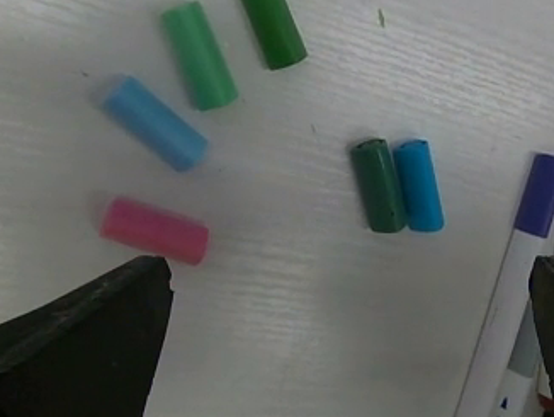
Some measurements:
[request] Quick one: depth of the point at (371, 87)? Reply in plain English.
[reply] In this image, the depth of the point at (371, 87) is roughly 215mm.
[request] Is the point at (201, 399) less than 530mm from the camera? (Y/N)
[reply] Y
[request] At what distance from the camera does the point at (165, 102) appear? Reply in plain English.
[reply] The camera sees the point at (165, 102) at a depth of 203mm.
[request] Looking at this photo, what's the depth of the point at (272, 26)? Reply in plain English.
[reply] Looking through the camera, the point at (272, 26) is about 197mm away.
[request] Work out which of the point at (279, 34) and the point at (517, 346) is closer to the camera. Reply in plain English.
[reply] Out of the point at (279, 34) and the point at (517, 346), closest to the camera is the point at (279, 34).
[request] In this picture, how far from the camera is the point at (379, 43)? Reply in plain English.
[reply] From the lens, the point at (379, 43) is about 213mm away.
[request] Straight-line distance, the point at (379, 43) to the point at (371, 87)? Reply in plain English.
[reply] distance from the point at (379, 43) to the point at (371, 87) is roughly 14mm
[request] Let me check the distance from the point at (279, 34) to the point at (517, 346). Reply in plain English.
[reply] The point at (517, 346) lies at a distance from the point at (279, 34) of about 147mm.
